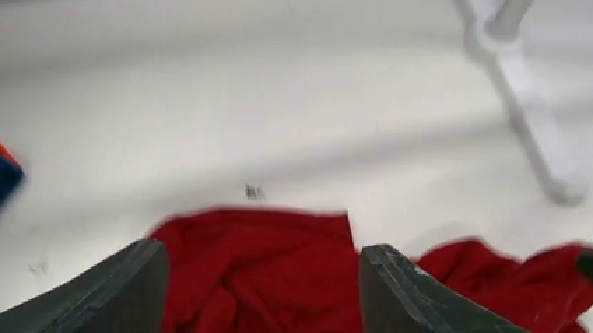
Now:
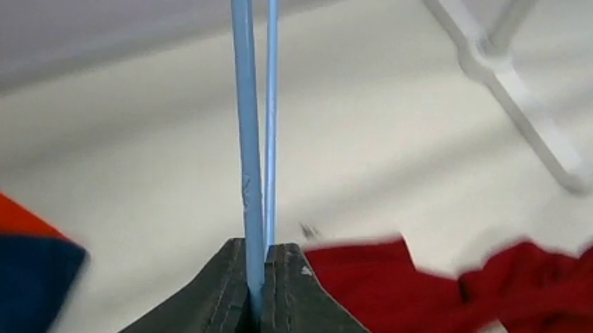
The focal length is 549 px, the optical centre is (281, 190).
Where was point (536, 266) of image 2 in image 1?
[477, 269]
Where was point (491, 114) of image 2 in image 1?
[486, 102]
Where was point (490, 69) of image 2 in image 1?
[493, 53]
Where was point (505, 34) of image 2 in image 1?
[513, 15]
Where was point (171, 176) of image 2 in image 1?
[127, 113]
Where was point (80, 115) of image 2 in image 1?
[53, 39]
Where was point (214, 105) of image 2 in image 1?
[193, 48]
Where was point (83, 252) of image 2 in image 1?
[20, 173]
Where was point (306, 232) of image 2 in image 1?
[249, 192]
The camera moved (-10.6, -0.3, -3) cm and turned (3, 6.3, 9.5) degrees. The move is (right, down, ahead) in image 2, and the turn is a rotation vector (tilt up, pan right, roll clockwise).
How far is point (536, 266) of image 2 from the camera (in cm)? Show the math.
In image 1: (477, 269)
Lens distortion: small
Corrected for the turn = (477, 269) rotated by (-3, -6.3, -9.5) degrees = (425, 268)
Disparity in x = 425 - 536 = -111 px
Pixels from centre = 425 - 281 = 144 px
Depth = (focal length × move right - pixels from centre × move ahead) / disparity = (549 × (-10.6) - 144 × (-3)) / (-111) = (-5819.4 - (-432)) / (-111) = -5387.4 / (-111) = 48.5 cm
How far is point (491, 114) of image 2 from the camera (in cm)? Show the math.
In image 1: (486, 102)
Lens distortion: small
Corrected for the turn = (486, 102) rotated by (-3, -6.3, -9.5) degrees = (404, 107)
Disparity in x = 404 - 491 = -87 px
Pixels from centre = 404 - 281 = 123 px
Depth = (focal length × move right - pixels from centre × move ahead) / disparity = (549 × (-10.6) - 123 × (-3)) / (-87) = (-5819.4 - (-369)) / (-87) = -5450.4 / (-87) = 62.6 cm
